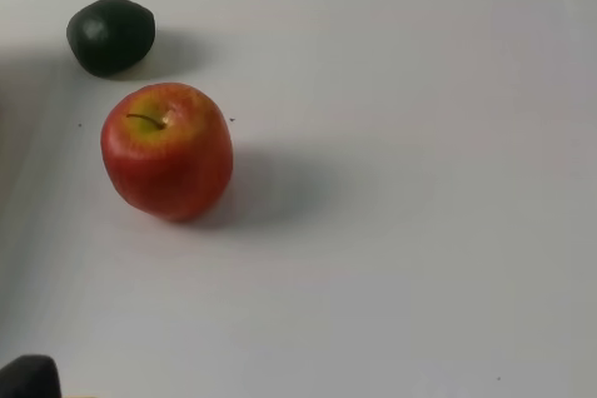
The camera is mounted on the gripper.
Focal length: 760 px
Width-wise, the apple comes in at 0.08 meters.
